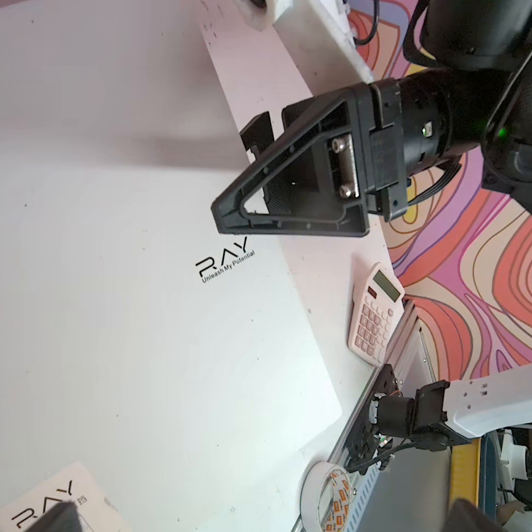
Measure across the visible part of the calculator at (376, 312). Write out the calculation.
Physical size ≈ 16.2 cm
Edges: (370, 364), (383, 262)
Apparent size = √((383 - 370)² + (364 - 262)²) = 103 px
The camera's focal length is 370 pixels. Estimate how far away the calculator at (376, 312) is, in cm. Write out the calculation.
Distance = focal length · physical size / apparent size = 370 · 16.2 / 103 = 58.2 cm
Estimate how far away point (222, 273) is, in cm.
39.4
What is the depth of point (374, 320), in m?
0.621
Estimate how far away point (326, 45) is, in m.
0.207
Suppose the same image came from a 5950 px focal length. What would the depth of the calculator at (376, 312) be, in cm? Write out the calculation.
Distance = focal length · physical size / apparent size = 5950 · 16.2 / 103 = 935.8 cm
